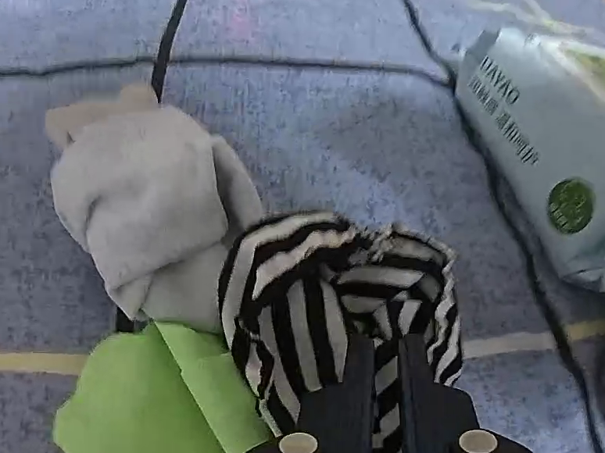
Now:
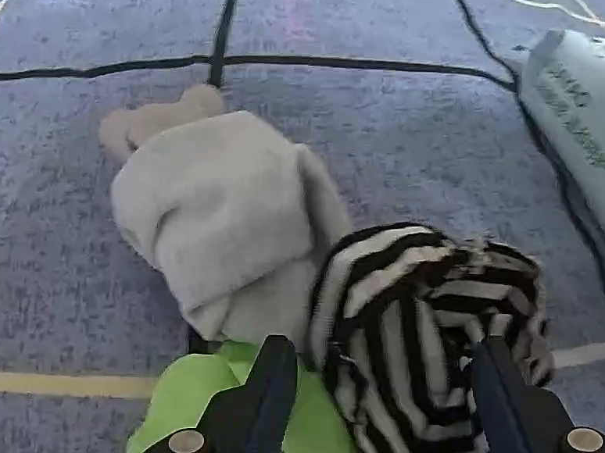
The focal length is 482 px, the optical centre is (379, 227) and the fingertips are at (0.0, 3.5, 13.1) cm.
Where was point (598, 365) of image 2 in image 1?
[520, 355]
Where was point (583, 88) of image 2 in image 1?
[513, 84]
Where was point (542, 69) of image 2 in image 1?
[476, 67]
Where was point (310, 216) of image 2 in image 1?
[225, 205]
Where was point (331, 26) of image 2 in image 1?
[275, 27]
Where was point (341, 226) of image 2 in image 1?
[255, 214]
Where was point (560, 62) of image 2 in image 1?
[492, 59]
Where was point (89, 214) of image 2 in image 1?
[35, 205]
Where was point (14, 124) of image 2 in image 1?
out of view
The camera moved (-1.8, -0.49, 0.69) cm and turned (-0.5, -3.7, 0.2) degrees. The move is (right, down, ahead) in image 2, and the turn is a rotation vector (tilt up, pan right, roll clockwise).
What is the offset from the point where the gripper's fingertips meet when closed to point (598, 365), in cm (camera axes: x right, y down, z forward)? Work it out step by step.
In image 1: (520, 355)
Lens distortion: too large to triangulate
Estimated depth ≈ 16.4 cm
Right of the camera ≈ 8.3 cm
Down from the camera ≈ 5.3 cm
From the fingertips = (right, down, depth) − fingertips = (8.3, 5.3, 16.4) − (0.0, 3.5, 13.1) = (8.3, 1.8, 3.3) cm
Between the fingers? no
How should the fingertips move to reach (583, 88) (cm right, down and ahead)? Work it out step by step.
In image 1: (513, 84)
Lens distortion: too large to triangulate
Estimated depth ≈ 21.3 cm
Right of the camera ≈ 9.9 cm
Down from the camera ≈ -6.8 cm
From the fingertips = (right, down, depth) − fingertips = (9.9, -6.8, 21.3) − (0.0, 3.5, 13.1) = (9.9, -10.3, 8.2) cm
Between the fingers? no
